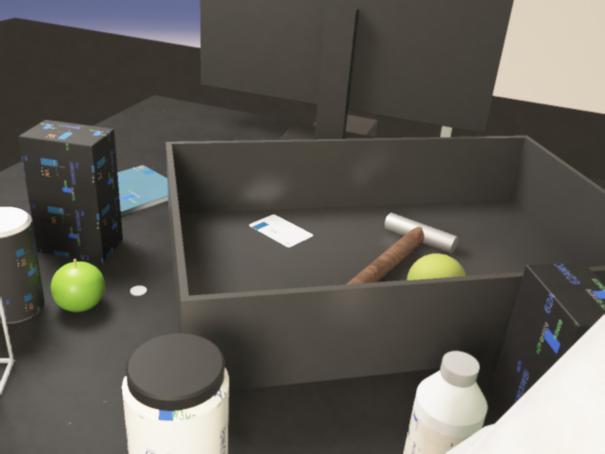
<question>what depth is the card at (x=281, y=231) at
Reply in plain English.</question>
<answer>The card at (x=281, y=231) is at a depth of 953 millimeters.</answer>
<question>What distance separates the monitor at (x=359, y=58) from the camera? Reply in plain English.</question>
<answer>In this image, the depth of the monitor at (x=359, y=58) is roughly 1150 millimeters.</answer>
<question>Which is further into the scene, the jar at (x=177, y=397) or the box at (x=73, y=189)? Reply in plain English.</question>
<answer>Of the jar at (x=177, y=397) and the box at (x=73, y=189), the camera is farther from the box.</answer>
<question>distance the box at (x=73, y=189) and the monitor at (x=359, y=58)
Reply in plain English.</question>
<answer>The box at (x=73, y=189) and the monitor at (x=359, y=58) sit about 590 millimeters from each other.</answer>
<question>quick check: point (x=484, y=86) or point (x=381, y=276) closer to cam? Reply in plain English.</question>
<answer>In this photo, of point (x=484, y=86) and point (x=381, y=276), the one closer to the camera is point (x=381, y=276).</answer>
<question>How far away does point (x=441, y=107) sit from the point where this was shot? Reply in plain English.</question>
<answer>Point (x=441, y=107) has a depth from the camera of 1143 millimeters.</answer>
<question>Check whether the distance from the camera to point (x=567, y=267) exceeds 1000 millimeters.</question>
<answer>no</answer>
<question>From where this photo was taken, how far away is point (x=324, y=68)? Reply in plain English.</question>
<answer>Measured from the camera, point (x=324, y=68) is 1152 millimeters away.</answer>
